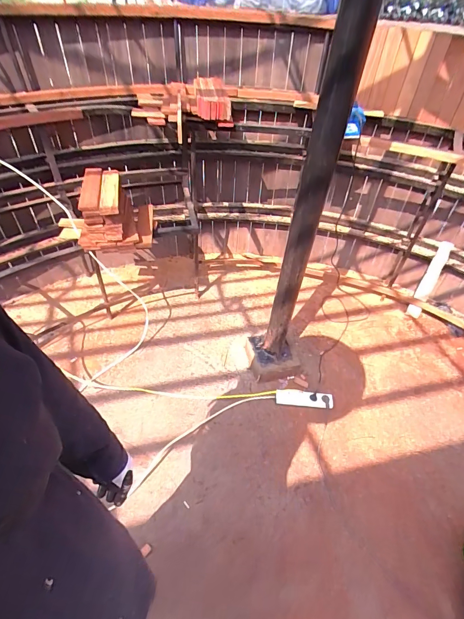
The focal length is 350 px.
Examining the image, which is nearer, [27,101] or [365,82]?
[27,101]

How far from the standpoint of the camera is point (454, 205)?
175.1 centimetres

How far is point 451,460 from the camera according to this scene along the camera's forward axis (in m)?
1.363

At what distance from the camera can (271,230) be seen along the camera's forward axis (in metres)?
2.089

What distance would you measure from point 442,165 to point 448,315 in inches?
29.33

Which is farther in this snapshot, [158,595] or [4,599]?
[158,595]

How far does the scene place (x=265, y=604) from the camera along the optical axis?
102.3cm

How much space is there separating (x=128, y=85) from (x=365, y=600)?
2.171 m

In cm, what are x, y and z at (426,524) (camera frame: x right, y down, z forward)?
(65.9, 72.8, 117.3)

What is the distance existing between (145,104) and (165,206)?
0.514 meters

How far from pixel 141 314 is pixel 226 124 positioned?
3.136 feet

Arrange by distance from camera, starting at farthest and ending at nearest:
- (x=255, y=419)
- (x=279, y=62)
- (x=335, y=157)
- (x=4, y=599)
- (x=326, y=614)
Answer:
(x=279, y=62)
(x=255, y=419)
(x=326, y=614)
(x=335, y=157)
(x=4, y=599)

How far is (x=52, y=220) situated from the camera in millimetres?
1750

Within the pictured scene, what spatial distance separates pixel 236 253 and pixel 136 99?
936 mm

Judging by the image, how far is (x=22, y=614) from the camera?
202 millimetres

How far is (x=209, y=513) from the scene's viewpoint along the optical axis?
46.80 inches

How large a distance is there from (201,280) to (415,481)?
1.381 metres

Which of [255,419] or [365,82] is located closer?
[255,419]

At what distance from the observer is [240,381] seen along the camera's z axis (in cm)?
154.4

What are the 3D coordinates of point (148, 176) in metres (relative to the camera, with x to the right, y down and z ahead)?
(-0.419, -0.669, 1.742)

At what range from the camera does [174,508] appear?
1194 mm

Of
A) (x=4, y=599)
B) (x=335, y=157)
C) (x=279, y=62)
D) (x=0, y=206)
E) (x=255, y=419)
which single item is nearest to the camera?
(x=4, y=599)

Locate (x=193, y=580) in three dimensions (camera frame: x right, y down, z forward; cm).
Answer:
(-11.7, 82.2, 105.2)
